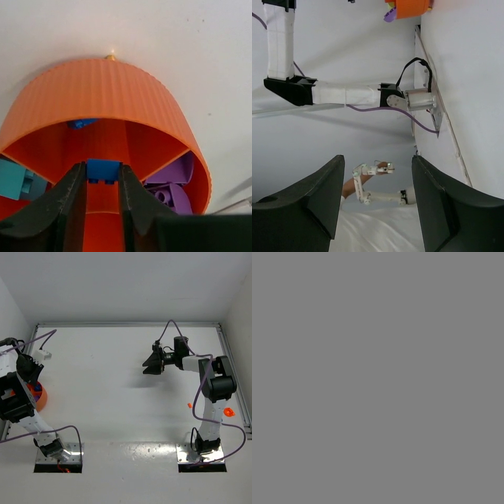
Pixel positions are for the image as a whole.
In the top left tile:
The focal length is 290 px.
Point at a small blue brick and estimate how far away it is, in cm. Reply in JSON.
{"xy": [102, 170], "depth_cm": 14.4}
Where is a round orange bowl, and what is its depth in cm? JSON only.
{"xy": [98, 97], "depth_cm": 15.3}
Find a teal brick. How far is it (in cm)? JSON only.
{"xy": [12, 180], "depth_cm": 17.1}
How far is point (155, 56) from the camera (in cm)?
22.4
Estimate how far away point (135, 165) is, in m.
0.18
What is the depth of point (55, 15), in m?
0.20
